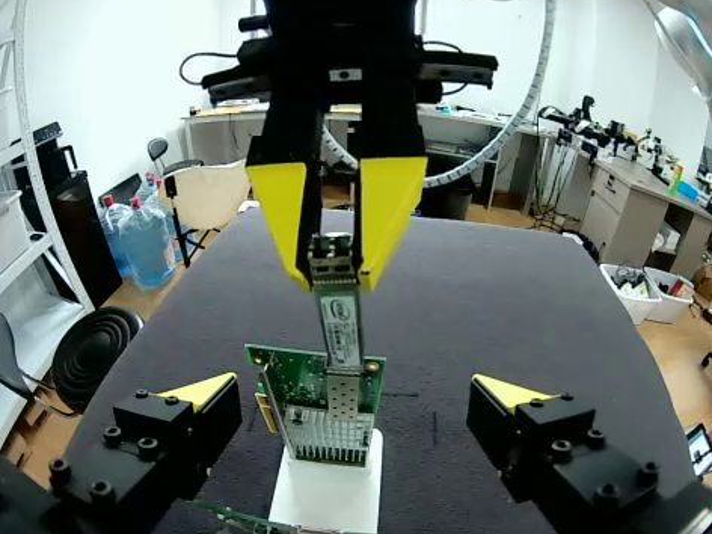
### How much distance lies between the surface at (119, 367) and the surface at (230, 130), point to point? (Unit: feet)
9.8 ft

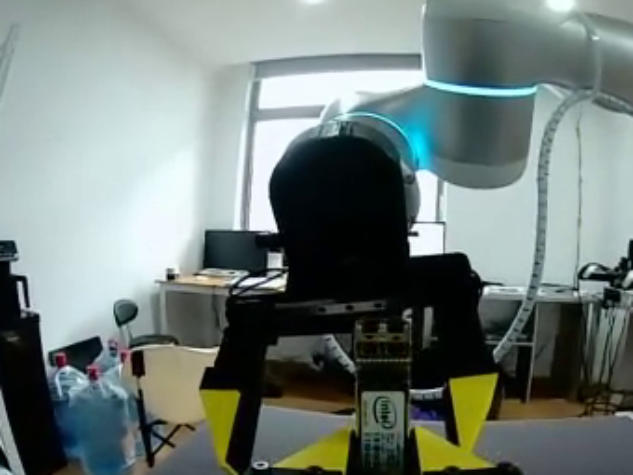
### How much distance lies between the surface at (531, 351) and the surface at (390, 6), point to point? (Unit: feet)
8.1 ft

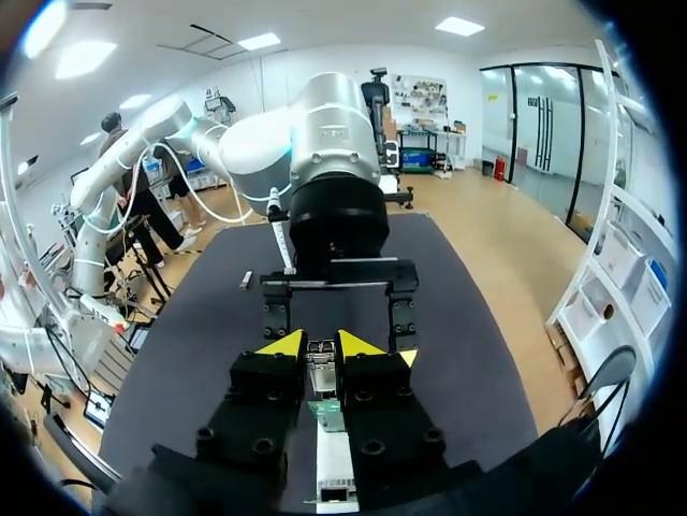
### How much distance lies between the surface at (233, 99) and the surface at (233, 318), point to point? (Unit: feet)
13.2 ft

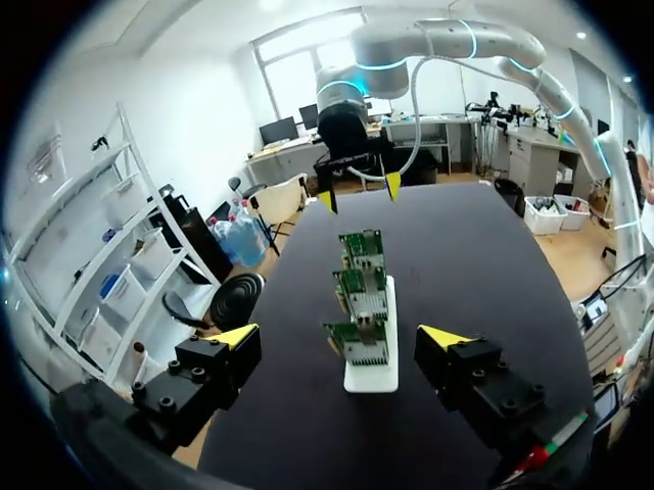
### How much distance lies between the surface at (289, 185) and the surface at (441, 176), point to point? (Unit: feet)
6.6 ft

